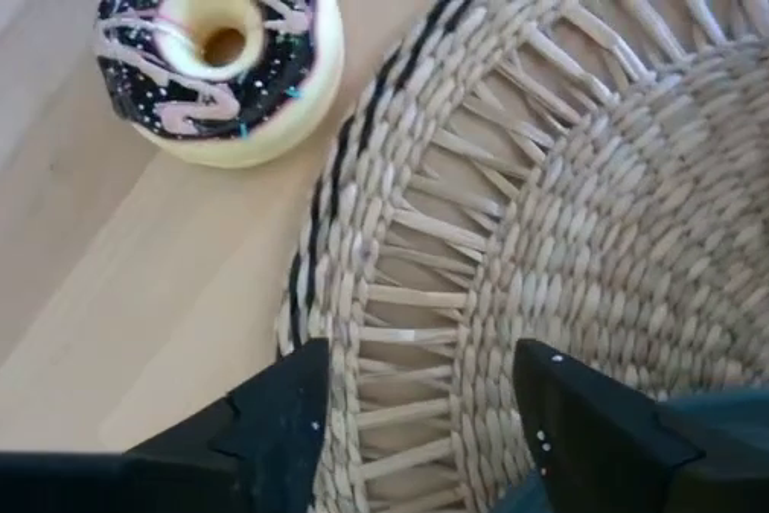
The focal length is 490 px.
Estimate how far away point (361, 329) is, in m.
0.17
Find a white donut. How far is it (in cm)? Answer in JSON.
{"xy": [221, 67], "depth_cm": 16.9}
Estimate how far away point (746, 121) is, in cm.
16.1
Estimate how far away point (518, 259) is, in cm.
16.8
